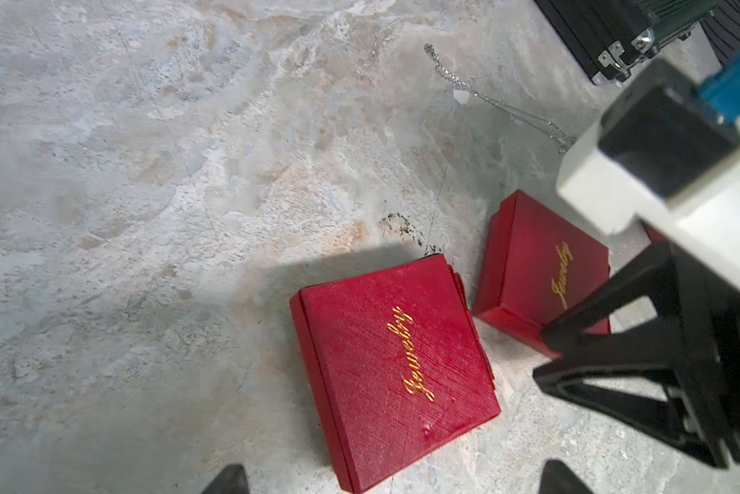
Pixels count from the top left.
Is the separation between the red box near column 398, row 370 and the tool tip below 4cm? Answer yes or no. no
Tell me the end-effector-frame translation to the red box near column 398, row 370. right 0.2cm, down 3.8cm, forward 7.7cm
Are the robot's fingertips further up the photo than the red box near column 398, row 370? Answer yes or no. no
